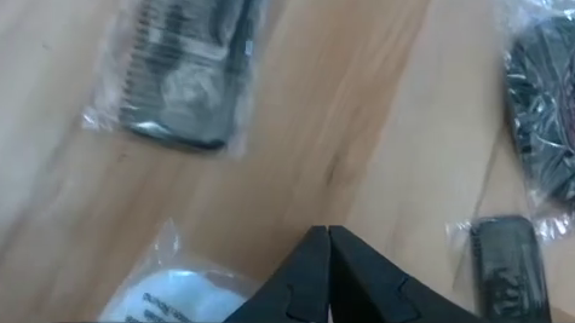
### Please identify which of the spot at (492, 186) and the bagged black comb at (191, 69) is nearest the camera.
the bagged black comb at (191, 69)

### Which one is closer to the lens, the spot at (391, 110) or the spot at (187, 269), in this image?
the spot at (187, 269)

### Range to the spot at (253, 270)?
0.104 m

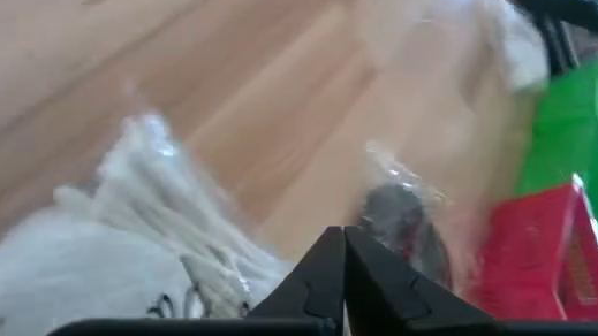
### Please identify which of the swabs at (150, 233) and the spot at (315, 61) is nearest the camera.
the swabs at (150, 233)

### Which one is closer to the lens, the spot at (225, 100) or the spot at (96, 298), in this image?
the spot at (96, 298)

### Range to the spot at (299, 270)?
0.074 m

